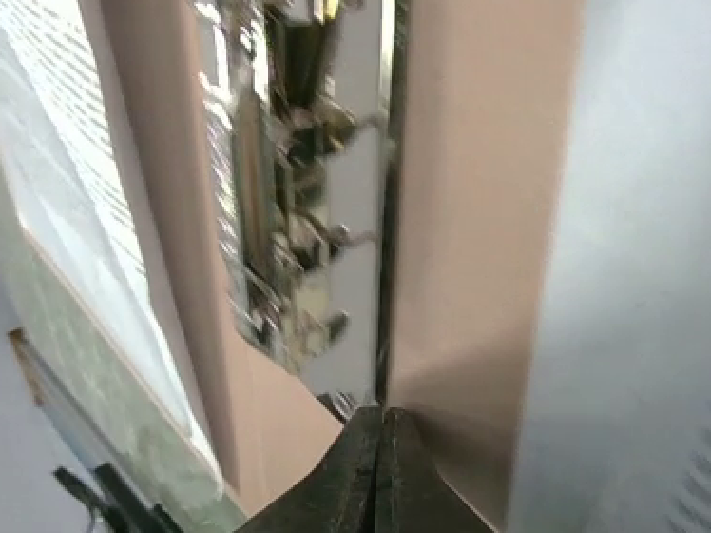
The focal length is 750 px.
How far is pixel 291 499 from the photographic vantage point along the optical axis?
94mm

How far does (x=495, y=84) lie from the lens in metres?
0.091

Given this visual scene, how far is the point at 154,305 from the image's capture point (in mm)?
221

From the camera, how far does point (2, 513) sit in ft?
2.239

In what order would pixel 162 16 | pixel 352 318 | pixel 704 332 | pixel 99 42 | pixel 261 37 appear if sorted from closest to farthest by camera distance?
pixel 704 332
pixel 261 37
pixel 352 318
pixel 162 16
pixel 99 42

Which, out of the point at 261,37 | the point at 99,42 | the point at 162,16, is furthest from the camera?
the point at 99,42

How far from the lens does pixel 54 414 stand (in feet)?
1.912

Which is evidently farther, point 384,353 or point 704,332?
point 384,353

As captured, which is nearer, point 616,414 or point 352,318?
point 616,414

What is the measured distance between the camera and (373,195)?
0.114 meters

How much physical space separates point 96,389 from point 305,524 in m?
0.341

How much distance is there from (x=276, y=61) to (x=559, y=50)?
0.124 ft

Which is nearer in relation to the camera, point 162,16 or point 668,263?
point 668,263

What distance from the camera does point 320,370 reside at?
0.462 feet

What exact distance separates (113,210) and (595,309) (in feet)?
0.563

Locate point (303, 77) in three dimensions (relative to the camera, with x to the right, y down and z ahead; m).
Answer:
(-0.007, -0.025, 0.103)

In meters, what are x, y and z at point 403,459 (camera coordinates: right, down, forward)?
(0.007, 0.029, 0.109)

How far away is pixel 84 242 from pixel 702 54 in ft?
0.840

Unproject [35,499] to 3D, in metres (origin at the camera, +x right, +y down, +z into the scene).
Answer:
(-0.297, 0.217, 0.697)

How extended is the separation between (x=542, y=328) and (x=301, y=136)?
43 millimetres

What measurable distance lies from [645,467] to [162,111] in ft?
0.423

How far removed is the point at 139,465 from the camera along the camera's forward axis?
1.281 ft

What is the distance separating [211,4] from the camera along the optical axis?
101mm
